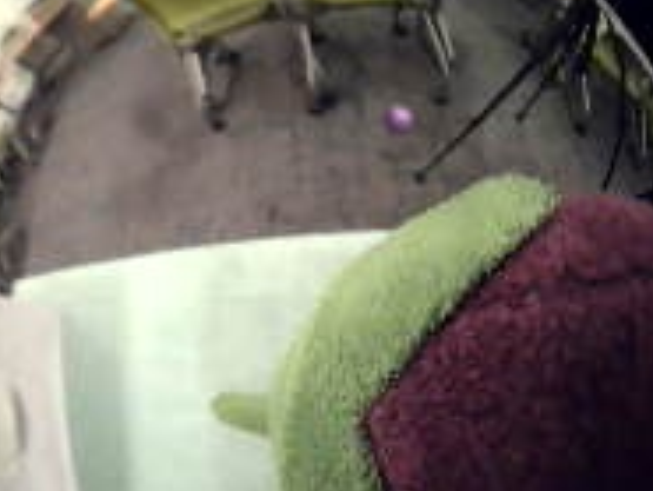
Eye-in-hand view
Seen from the camera, of the surface at [407, 107] and the surface at [210, 457] the further one is the surface at [407, 107].
distance from the surface at [181, 475] to the surface at [231, 482] is roughly 2 inches
Measured point to point, the surface at [217, 355] and the surface at [227, 436] are 3 inches apart.
From the lens, the surface at [181, 475] is about 8 inches away.
